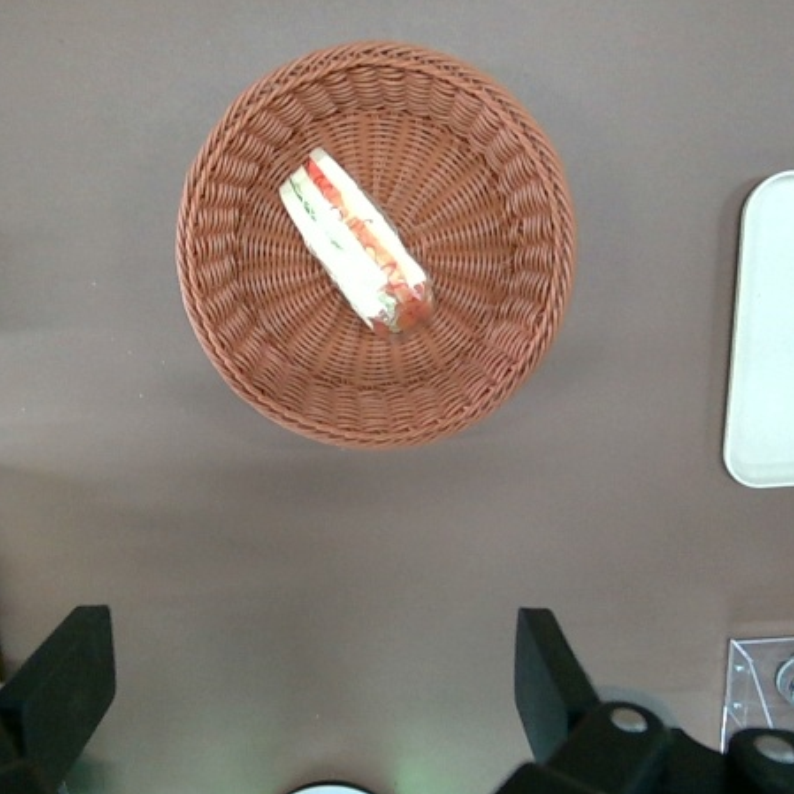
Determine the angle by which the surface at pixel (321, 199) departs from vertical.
around 46 deg
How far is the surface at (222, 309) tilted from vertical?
around 28 deg
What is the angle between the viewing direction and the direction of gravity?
around 15 deg
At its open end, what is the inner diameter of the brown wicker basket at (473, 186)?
around 27 cm
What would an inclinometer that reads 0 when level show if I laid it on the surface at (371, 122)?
around 5 deg
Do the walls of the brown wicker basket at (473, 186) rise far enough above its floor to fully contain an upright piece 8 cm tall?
no
